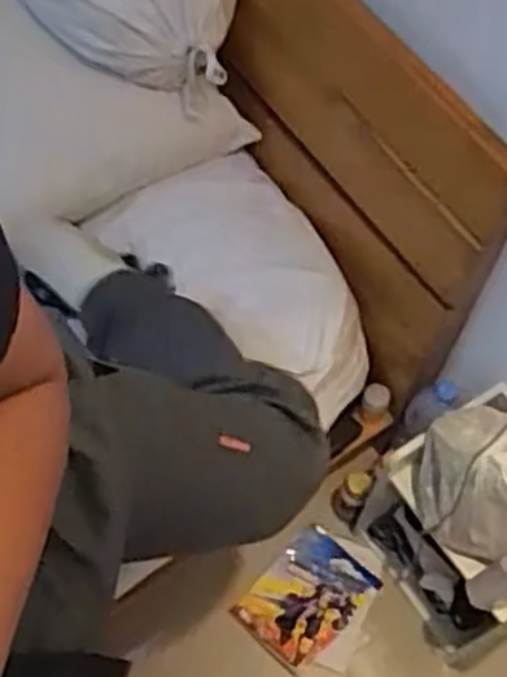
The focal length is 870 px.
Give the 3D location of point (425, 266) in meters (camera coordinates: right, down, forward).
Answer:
(0.215, -0.089, 1.089)

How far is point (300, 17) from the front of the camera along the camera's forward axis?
108.9 cm

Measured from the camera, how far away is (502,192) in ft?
3.08

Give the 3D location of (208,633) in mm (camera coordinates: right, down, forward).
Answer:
(-75, 488, 1416)

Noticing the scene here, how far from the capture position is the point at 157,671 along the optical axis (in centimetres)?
138.7

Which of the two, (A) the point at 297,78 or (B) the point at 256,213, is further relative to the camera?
(B) the point at 256,213

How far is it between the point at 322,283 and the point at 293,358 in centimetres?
11.0

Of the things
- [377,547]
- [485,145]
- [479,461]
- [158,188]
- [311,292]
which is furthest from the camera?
[377,547]

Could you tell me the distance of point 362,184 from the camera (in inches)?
44.82

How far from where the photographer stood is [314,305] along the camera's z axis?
46.34 inches

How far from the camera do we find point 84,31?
1.13 metres

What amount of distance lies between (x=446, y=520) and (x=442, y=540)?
0.112 feet

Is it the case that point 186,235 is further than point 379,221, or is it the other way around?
point 186,235

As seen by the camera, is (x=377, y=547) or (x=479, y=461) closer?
(x=479, y=461)

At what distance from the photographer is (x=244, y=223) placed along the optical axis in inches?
50.75

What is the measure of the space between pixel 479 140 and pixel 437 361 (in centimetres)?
37.6

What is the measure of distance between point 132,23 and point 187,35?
7.3 cm

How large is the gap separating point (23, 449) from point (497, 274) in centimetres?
78.5

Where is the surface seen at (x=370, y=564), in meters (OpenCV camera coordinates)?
(0.202, 0.393, 1.490)

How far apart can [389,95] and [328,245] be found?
1.024 feet

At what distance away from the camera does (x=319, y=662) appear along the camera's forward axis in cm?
140.2

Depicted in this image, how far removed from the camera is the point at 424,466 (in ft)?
3.73

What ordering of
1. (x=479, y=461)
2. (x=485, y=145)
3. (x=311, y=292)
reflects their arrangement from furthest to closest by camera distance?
1. (x=311, y=292)
2. (x=479, y=461)
3. (x=485, y=145)
